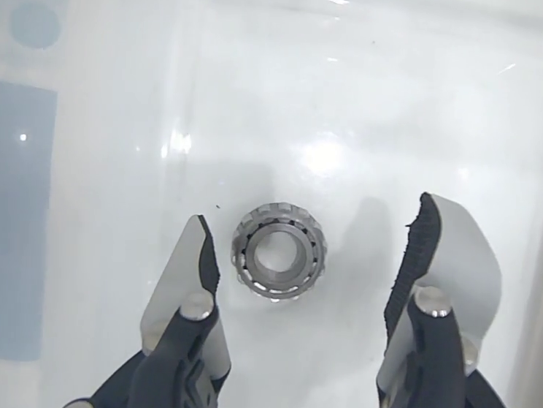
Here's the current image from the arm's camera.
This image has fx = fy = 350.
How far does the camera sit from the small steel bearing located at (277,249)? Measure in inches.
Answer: 5.4in
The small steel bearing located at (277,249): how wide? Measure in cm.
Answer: 3.5cm
